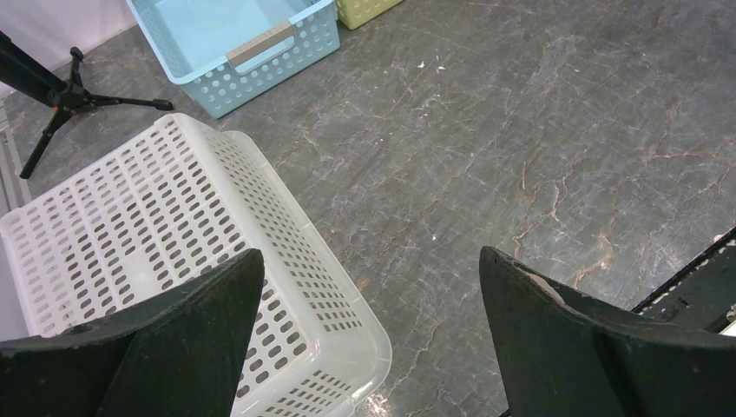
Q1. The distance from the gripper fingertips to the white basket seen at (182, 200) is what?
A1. about 9.2in

